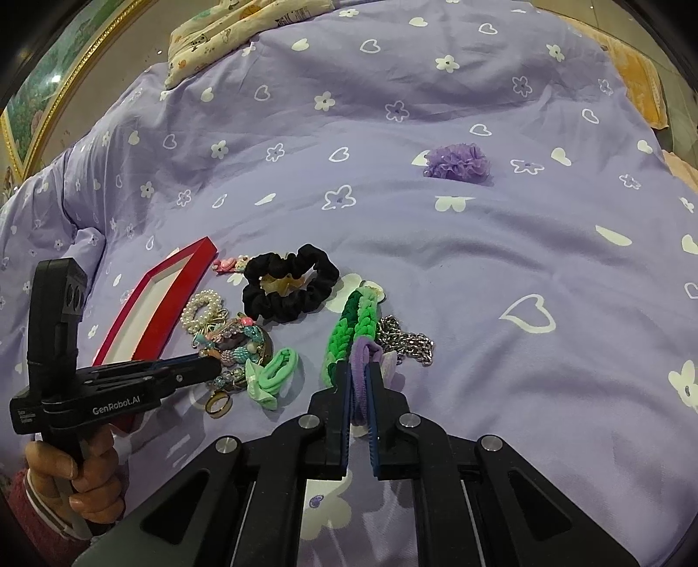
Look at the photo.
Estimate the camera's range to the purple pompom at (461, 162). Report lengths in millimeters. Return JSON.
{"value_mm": 253}
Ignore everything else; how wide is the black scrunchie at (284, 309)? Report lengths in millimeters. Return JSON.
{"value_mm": 50}
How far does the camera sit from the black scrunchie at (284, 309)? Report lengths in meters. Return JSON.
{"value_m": 0.206}
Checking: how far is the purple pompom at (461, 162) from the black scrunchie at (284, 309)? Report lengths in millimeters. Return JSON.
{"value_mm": 240}
